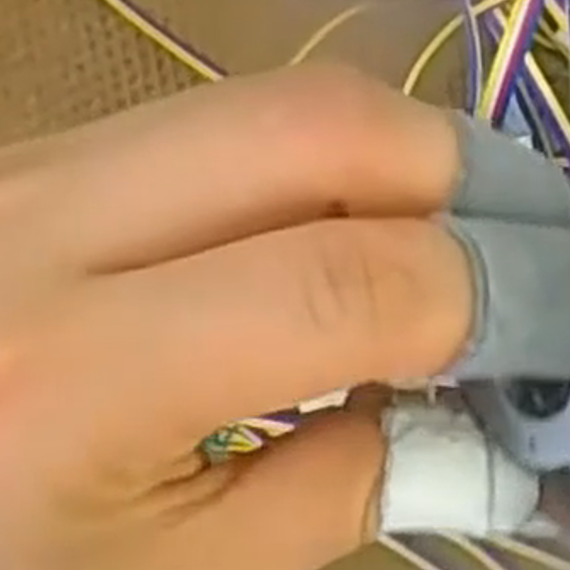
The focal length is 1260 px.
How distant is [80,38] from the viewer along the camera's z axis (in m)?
0.31

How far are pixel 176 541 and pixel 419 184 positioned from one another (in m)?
0.05

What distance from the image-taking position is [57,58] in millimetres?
313

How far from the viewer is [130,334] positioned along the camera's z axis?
0.438ft

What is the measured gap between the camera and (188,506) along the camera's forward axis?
0.16 meters

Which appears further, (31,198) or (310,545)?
(310,545)

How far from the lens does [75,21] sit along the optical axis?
12.26 inches

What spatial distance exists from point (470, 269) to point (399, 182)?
0.02 m

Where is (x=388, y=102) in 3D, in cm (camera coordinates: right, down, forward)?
(1.2, -2.1, 14.3)

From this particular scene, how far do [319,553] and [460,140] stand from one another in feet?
0.19

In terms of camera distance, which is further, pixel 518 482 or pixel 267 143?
pixel 518 482

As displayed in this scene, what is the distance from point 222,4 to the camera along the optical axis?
0.32 meters

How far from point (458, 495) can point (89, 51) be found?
18.5cm

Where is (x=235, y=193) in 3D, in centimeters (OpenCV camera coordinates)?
(-0.6, -1.0, 14.2)

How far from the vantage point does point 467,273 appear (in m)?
0.13

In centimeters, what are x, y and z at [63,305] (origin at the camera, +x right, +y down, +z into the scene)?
(-2.4, 0.2, 13.6)

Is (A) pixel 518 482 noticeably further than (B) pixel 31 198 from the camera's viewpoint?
Yes

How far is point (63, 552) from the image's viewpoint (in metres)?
0.14

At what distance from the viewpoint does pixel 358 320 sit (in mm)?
130

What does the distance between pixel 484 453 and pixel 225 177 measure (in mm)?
54

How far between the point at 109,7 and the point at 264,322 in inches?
7.83
